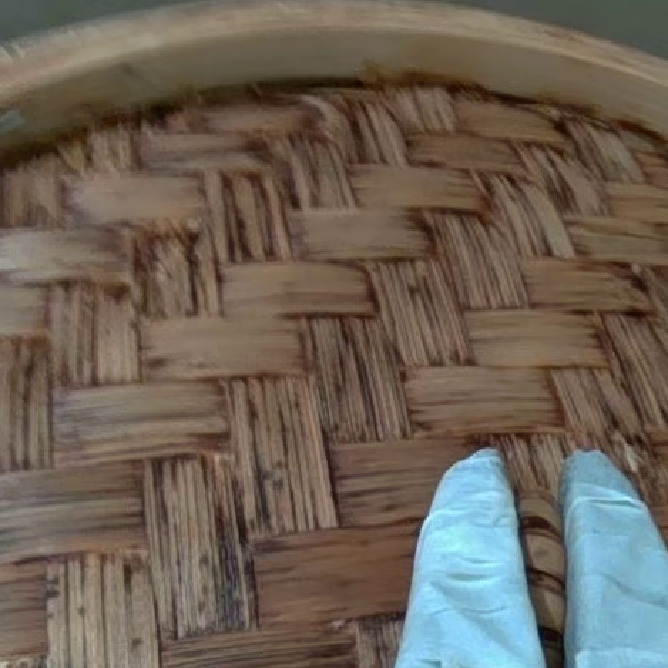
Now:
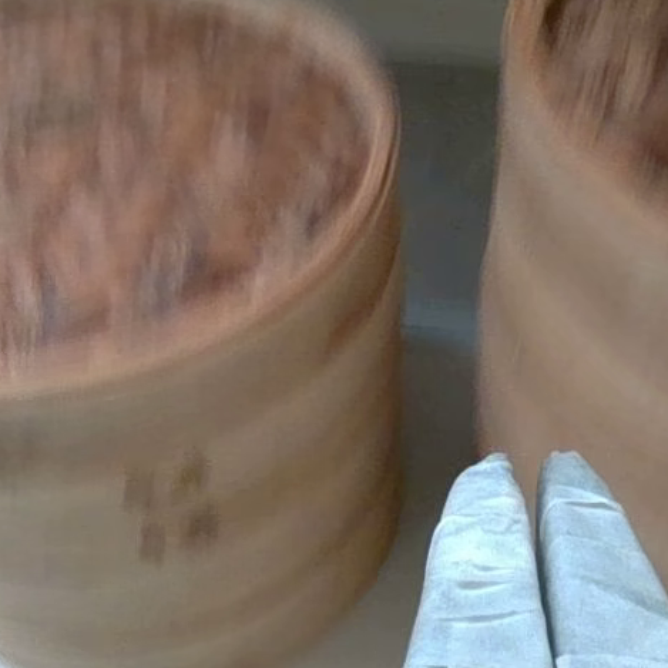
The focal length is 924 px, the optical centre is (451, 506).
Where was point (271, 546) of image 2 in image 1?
out of view
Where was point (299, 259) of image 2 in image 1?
out of view
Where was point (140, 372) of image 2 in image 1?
out of view
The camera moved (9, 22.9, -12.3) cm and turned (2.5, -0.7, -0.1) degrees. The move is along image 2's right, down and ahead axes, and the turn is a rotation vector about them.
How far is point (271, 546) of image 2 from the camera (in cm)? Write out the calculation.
Match in image 1: out of view, so can't triangulate
Depth ≈ 38.2 cm
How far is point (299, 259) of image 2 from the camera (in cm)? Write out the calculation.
Match in image 1: out of view, so can't triangulate
Depth ≈ 30.6 cm
